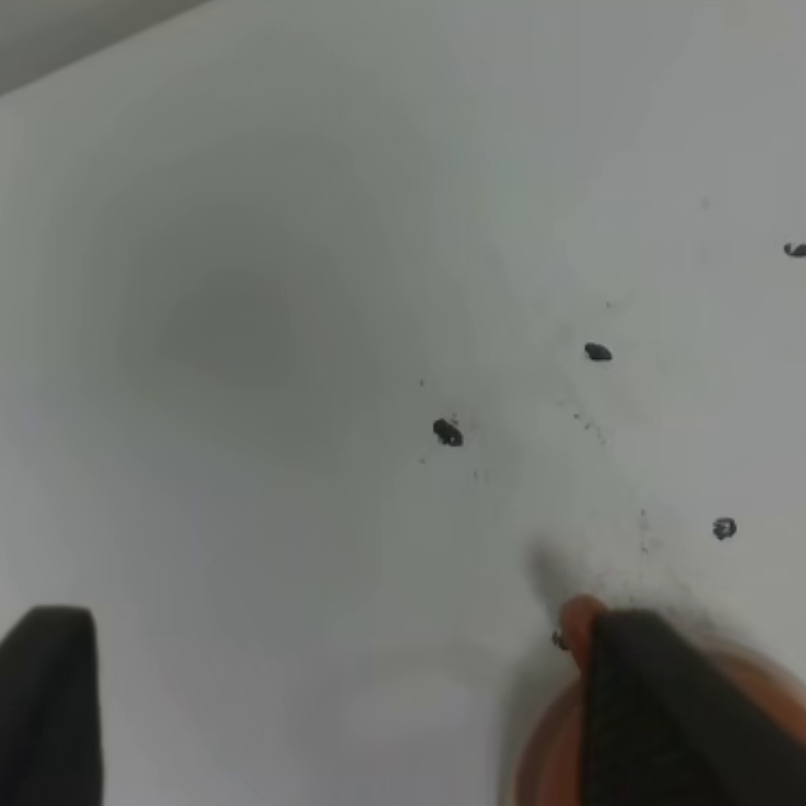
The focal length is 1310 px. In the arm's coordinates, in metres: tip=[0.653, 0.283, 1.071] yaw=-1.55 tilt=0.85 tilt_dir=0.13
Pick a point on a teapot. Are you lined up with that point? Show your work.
Teapot: at (547, 787)
Spot straight below the gripper: below the image
Gap right in the image ≈ 0.029 m
Gap up in the image ≈ 0.018 m
Image right, in the arm's axes = (cos(yaw), sin(yaw)) = (cos(-1.55), sin(-1.55)) = (0.021, -1.000)
Image up, in the arm's axes = (-sin(yaw), cos(yaw)) = (1.000, 0.021)
Move = gap right × image right + gap up × image up = 0.029 × (0.021, -1.000) + 0.018 × (1.000, 0.021) = (0.019, -0.029) m
New position = tip + move = (0.653, 0.283) + (0.019, -0.029) = (0.672, 0.254) m
Length of the move = √(0.019² + (-0.029)²) = 0.035 m
Lined up (within 0.02 m)? 0.035 ≥ 0.02, so no
